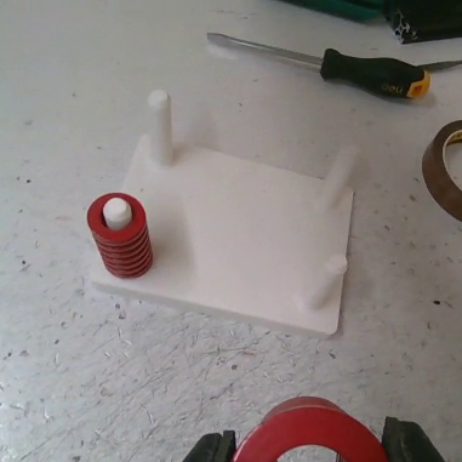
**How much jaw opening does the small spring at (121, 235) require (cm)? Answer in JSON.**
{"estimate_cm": 2.8}

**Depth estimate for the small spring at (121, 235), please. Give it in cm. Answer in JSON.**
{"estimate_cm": 24.4}

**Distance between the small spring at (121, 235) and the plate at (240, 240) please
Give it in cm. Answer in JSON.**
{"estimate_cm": 9.6}

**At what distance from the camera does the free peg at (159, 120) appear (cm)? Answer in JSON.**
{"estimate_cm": 28.8}

